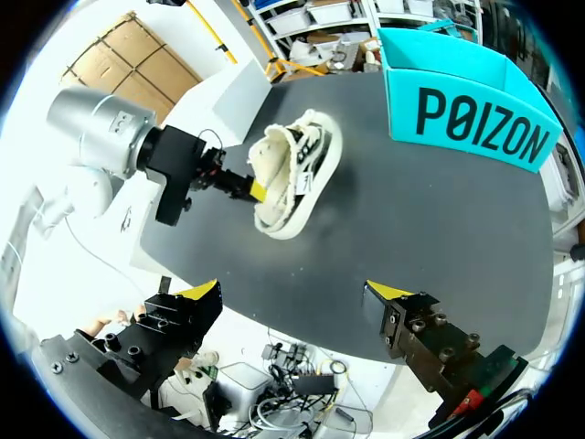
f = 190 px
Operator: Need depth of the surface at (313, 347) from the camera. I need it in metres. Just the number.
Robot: 0.780
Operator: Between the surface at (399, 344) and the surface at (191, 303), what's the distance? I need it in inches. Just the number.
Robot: 3.8
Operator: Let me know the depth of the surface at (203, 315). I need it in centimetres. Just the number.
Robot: 8.2
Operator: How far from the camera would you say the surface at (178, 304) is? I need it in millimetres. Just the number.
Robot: 68
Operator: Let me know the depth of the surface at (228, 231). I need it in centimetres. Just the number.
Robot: 38.4
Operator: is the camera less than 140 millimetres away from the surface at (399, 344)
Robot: yes
